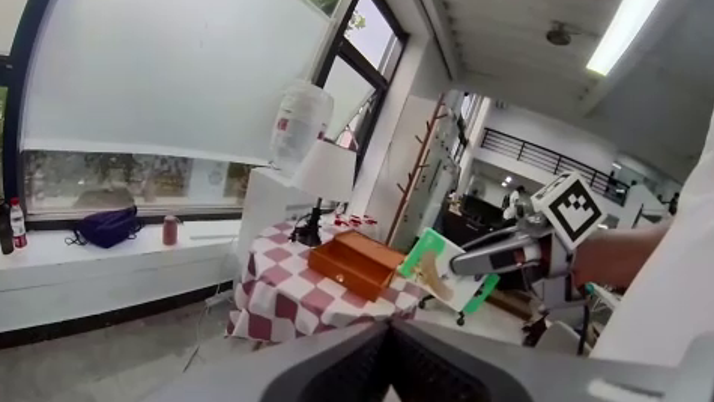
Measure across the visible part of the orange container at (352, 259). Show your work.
Physical size ≈ 25.0 cm
Opposite edges: (325, 243), (389, 280)
Size in the image = √((389 − 325)² + (280 − 243)²) = 74 px
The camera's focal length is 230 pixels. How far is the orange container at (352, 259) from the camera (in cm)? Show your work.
Depth = focal length × physical size ÷ size in the image = 230 × 25.0 ÷ 74 = 77.7 cm
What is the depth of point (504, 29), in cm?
181.8
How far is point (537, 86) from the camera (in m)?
2.53
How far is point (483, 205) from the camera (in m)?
1.64
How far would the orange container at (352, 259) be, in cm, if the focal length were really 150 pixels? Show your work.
Depth = focal length × physical size ÷ size in the image = 150 × 25.0 ÷ 74 = 50.7 cm
